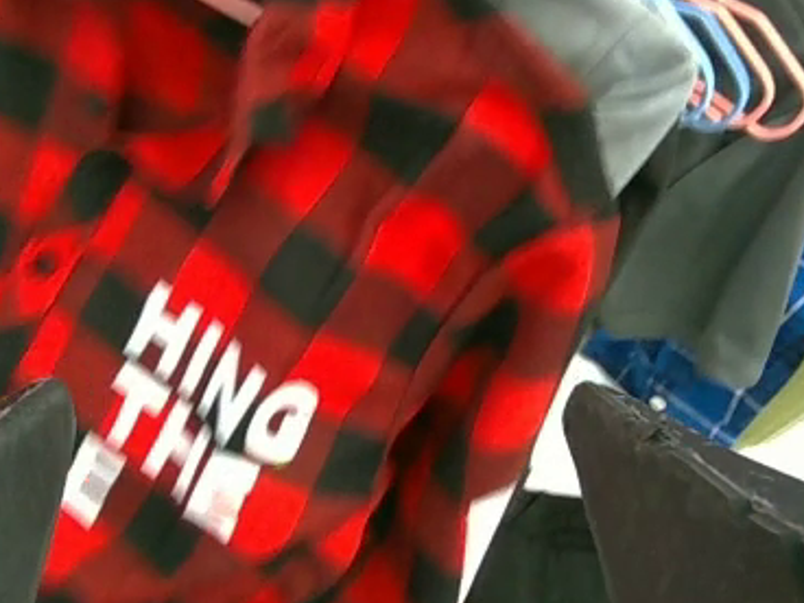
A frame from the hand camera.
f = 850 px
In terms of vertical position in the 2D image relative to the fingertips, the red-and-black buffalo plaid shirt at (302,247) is further up.
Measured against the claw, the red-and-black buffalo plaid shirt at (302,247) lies left.
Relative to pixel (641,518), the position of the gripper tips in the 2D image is higher.
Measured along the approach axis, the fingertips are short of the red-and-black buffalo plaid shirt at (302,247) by 0.170 m.
